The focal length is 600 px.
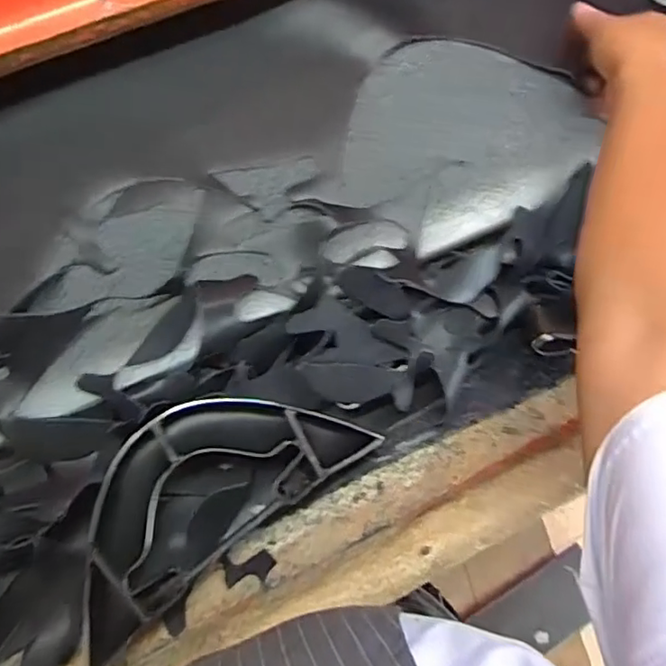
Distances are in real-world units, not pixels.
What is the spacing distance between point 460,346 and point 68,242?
33.6cm

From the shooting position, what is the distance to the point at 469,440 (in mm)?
516

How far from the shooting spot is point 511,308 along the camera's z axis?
1.641ft

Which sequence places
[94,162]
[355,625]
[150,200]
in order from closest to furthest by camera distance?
[355,625]
[150,200]
[94,162]

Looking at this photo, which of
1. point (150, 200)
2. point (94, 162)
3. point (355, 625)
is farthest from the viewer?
point (94, 162)

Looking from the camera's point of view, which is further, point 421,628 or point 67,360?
point 67,360

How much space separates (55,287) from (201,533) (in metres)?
0.23

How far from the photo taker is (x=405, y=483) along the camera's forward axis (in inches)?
19.70

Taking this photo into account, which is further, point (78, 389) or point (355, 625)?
point (78, 389)

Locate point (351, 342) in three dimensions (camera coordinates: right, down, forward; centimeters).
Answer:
(1.4, 0.7, 48.6)

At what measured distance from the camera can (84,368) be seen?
0.46 metres

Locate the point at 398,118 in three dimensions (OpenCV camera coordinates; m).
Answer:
(0.058, -0.191, 0.526)

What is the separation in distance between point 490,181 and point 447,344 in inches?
6.06

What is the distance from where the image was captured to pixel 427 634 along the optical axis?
1.024 feet

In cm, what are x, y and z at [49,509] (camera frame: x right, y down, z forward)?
(-20.8, 13.0, 43.5)

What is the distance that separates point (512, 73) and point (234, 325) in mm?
341

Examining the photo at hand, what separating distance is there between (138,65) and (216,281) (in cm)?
21.9

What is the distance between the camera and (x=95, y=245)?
1.569 feet

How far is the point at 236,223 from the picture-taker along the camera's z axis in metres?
0.50

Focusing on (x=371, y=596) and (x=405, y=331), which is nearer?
(x=371, y=596)

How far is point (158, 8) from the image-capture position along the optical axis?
45.8cm

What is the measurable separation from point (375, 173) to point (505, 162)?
119 millimetres

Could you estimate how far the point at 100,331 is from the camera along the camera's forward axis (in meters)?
0.47
